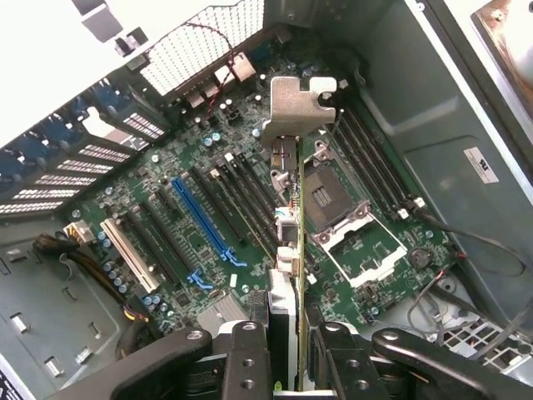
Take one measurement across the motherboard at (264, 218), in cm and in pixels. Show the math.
Physical span ≈ 30.7 cm
Endpoints: (141, 302), (385, 137)
Span in pixels = √((385 − 141)² + (302 − 137)²) = 295 px
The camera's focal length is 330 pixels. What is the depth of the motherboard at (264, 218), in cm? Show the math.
Depth = focal length × physical span ÷ span in pixels = 330 × 30.7 ÷ 295 = 34.3 cm
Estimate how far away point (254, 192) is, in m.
0.340
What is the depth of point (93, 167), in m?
0.290
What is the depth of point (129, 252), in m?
0.327
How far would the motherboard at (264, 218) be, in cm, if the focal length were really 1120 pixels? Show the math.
Depth = focal length × physical span ÷ span in pixels = 1120 × 30.7 ÷ 295 = 116.6 cm
